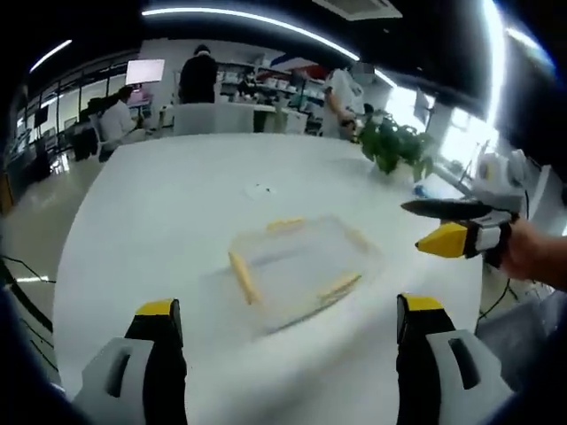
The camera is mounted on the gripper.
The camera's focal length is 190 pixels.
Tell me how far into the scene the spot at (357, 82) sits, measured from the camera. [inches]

48

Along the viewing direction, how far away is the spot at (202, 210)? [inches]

13

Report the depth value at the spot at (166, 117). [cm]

211

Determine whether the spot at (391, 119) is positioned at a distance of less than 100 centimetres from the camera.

yes

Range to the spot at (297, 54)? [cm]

396

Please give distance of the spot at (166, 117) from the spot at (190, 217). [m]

2.84

